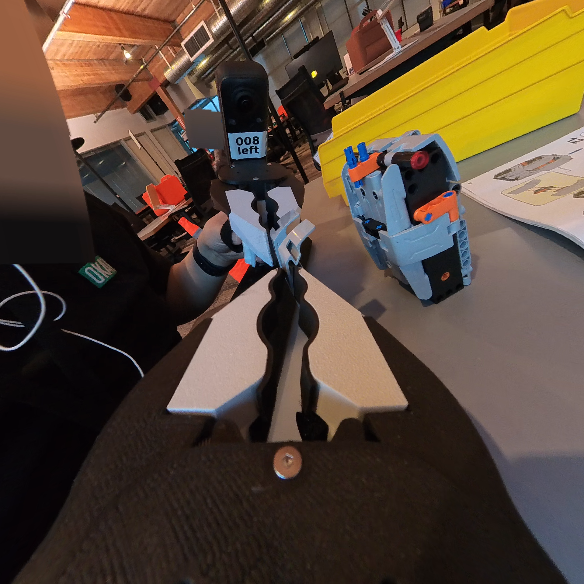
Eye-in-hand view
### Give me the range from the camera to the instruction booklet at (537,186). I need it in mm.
216 millimeters

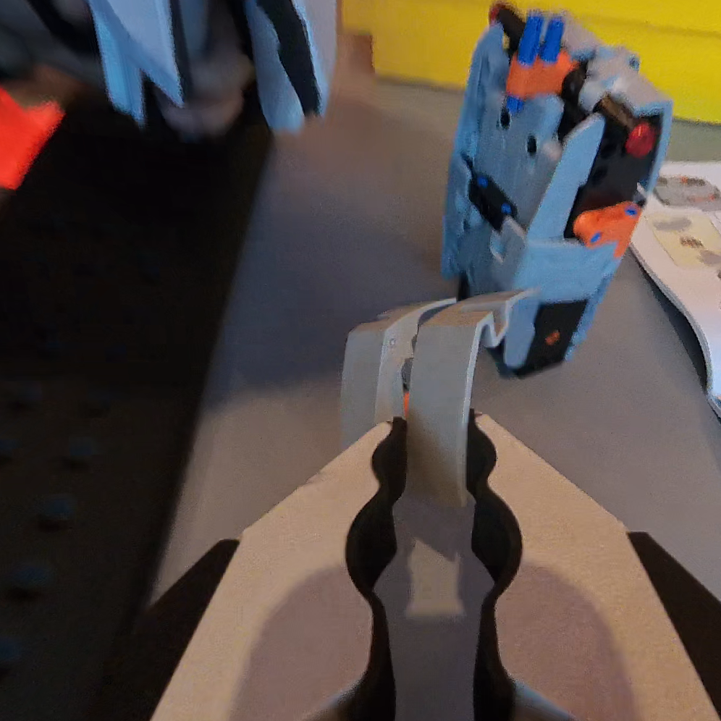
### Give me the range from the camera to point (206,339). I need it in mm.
251 millimeters

